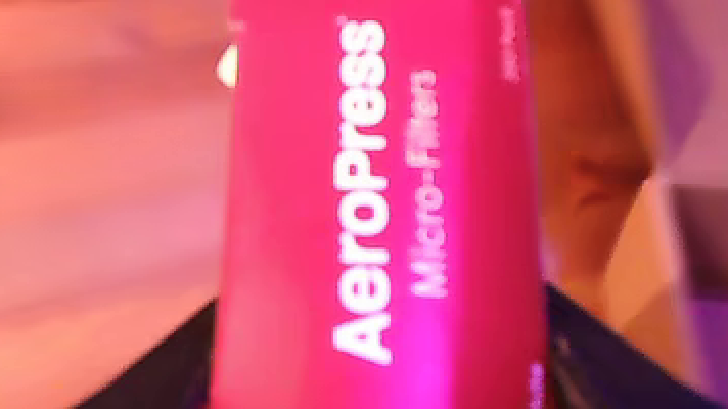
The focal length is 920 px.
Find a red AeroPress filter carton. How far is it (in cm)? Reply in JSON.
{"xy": [379, 407], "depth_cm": 9.2}
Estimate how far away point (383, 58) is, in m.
0.114
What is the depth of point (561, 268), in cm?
37.0
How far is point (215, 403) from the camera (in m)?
0.093
